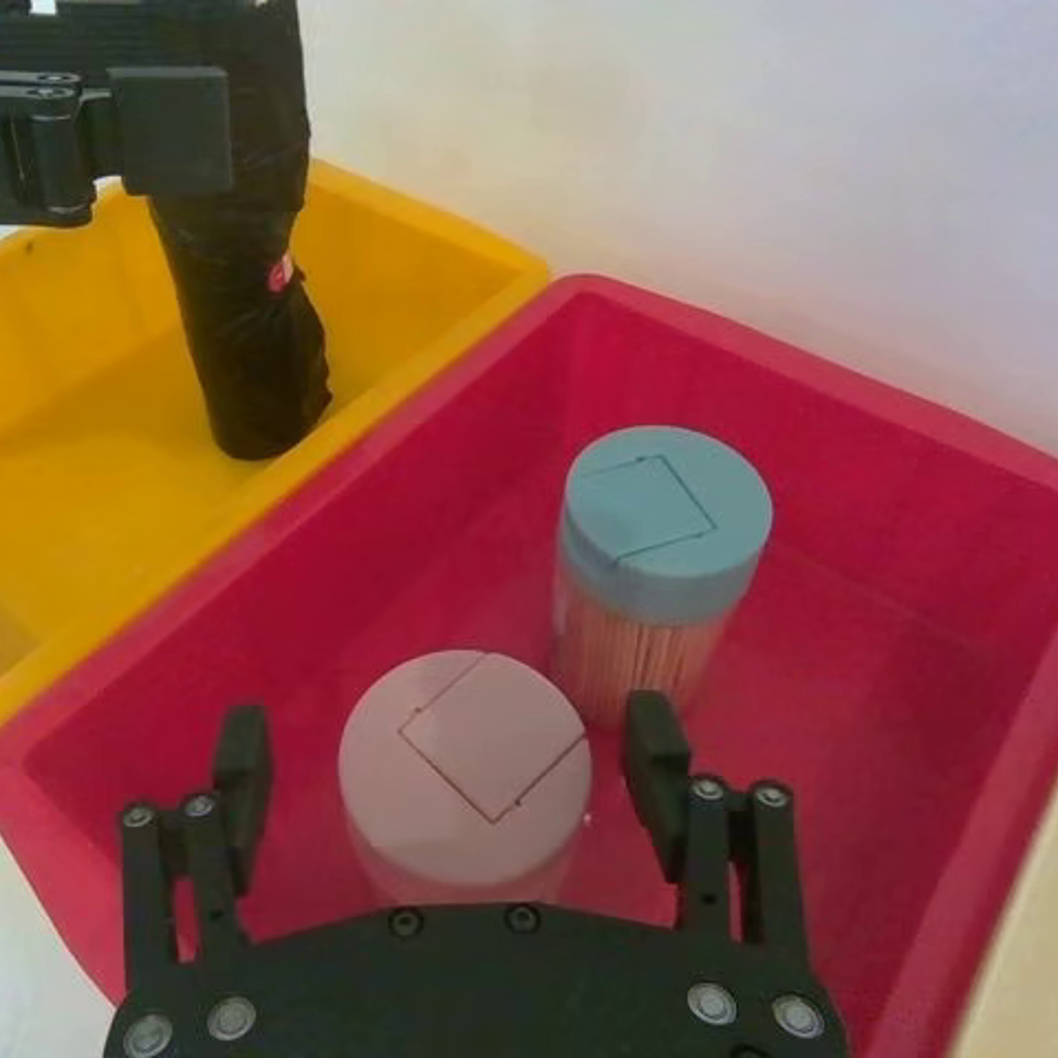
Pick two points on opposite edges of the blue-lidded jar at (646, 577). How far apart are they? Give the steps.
Actual size ≈ 4.7 cm
Endpoints: (560, 573), (750, 582)
Size in pixels = √((750 - 560)² + (582 - 573)²) = 190 px
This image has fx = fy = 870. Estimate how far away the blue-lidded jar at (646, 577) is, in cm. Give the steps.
Distance = focal length · actual size / size in pixels = 870 · 4.7 / 190 = 21.5 cm
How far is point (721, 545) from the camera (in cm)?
21.0
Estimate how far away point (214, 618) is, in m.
0.23
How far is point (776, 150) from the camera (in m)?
0.29
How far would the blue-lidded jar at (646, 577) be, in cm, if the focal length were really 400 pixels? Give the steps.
Distance = focal length · actual size / size in pixels = 400 · 4.7 / 190 = 9.9 cm
